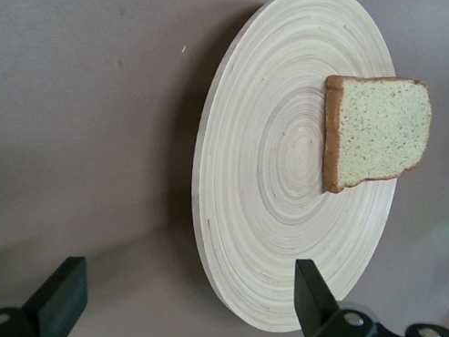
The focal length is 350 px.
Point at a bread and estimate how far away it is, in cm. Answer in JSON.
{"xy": [378, 118], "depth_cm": 35.7}
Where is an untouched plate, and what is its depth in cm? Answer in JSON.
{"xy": [264, 215], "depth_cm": 30.0}
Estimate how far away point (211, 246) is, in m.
0.229
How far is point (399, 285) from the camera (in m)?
0.552
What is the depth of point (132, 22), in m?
0.223
